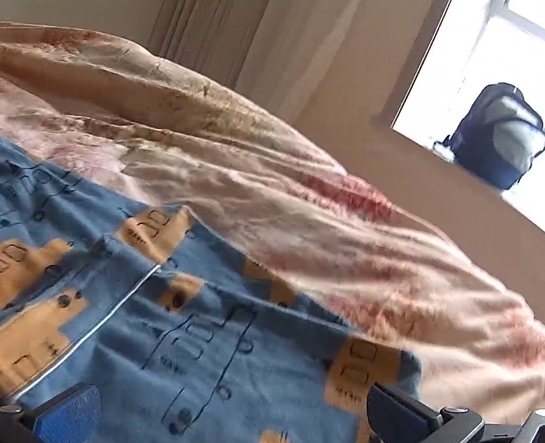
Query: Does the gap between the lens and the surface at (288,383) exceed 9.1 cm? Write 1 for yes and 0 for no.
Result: 1
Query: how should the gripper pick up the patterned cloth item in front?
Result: pinch a loose fold or edge gently and lift slowly so it doesn't snag.
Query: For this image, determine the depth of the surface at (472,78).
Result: 202.1 cm
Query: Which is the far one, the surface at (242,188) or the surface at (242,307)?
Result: the surface at (242,188)
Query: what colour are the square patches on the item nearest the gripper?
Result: tan or orangey brown
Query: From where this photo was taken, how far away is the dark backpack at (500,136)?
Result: 144.3 cm
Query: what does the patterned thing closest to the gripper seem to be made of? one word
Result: fabric
